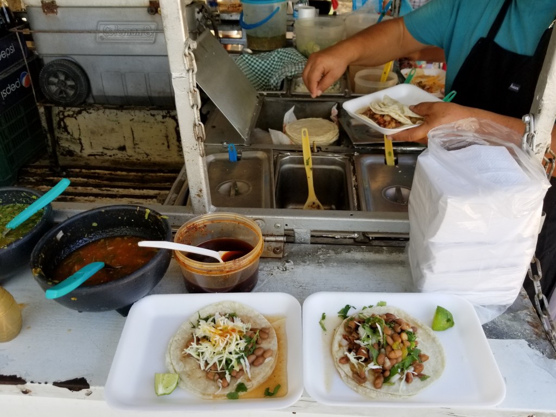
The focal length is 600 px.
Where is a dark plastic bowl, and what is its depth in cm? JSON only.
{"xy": [96, 232], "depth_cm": 85.4}
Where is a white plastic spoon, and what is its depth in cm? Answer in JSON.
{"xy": [184, 248], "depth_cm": 78.3}
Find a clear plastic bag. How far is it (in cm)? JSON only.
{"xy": [475, 212], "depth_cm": 71.6}
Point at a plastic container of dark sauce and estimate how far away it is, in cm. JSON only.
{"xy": [221, 240], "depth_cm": 86.5}
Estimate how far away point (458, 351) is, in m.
0.746
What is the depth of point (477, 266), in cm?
76.8
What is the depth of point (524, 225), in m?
0.728
